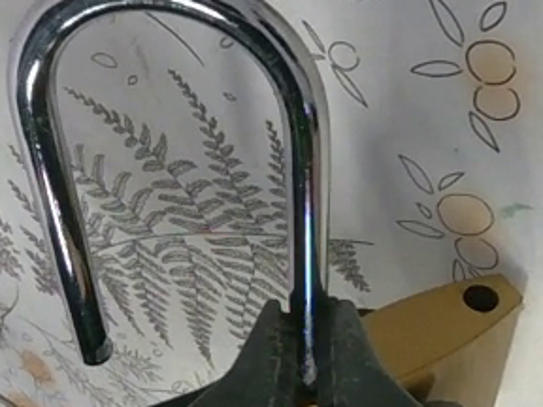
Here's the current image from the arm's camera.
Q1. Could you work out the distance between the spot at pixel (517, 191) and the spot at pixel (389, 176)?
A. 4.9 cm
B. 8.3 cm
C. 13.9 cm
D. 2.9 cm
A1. D. 2.9 cm

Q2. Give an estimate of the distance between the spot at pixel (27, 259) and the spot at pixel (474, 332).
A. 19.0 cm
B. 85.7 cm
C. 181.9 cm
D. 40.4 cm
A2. A. 19.0 cm

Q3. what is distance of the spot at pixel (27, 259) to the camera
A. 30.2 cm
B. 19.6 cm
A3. A. 30.2 cm

